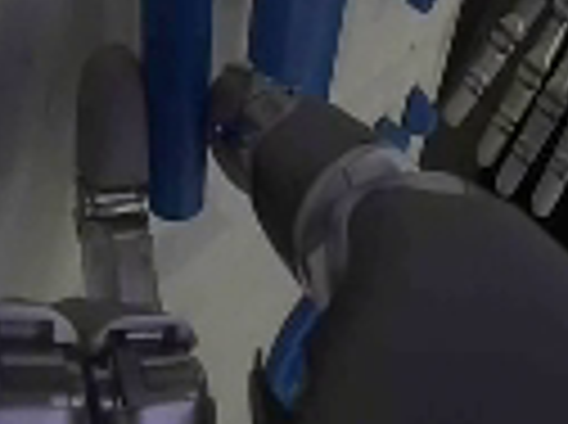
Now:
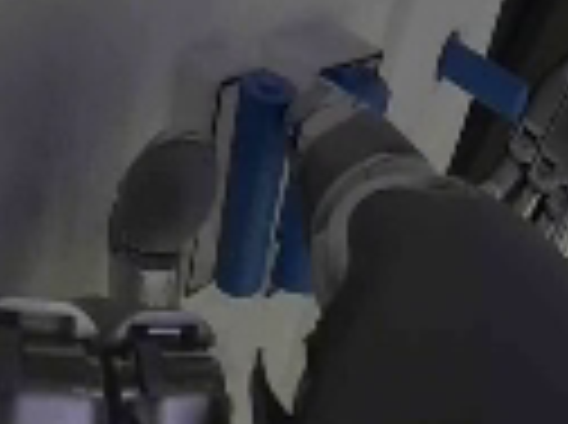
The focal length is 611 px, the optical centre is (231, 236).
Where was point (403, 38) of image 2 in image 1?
out of view
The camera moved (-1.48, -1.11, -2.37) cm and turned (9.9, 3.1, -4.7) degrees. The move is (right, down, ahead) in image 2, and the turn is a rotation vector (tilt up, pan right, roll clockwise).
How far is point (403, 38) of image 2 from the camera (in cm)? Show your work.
Same point in image 1: out of view, so can't triangulate
Depth by eye ≈ 23.0 cm
